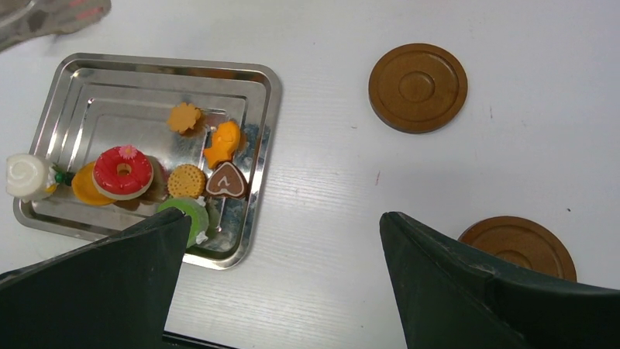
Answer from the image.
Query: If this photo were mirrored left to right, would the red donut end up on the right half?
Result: yes
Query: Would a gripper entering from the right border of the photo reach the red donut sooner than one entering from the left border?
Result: no
